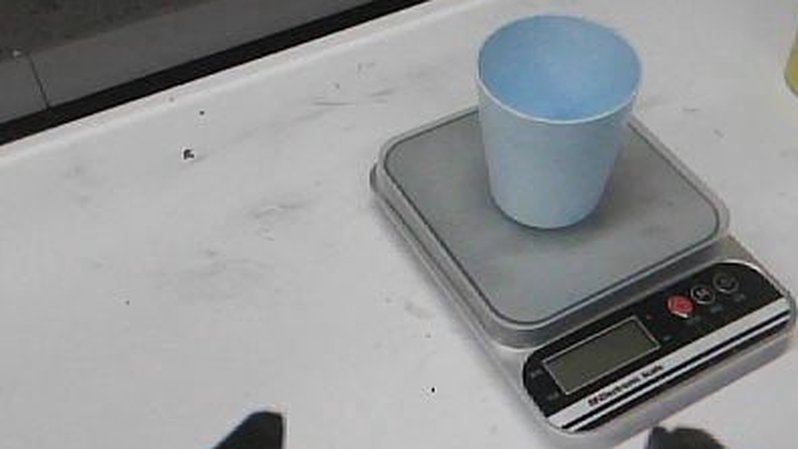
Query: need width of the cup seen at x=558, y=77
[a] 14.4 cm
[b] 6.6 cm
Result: b
